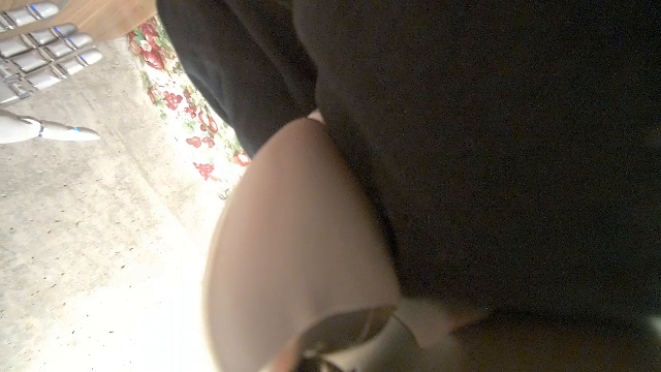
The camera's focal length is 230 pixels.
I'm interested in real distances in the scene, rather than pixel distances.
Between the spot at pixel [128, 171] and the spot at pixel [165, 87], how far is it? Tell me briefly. Approximately 15.1 in.
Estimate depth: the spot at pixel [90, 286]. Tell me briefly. Looks like 32.9 in.
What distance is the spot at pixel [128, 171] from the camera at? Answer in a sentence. The camera is 40.1 in from the spot at pixel [128, 171].
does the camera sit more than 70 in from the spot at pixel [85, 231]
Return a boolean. False
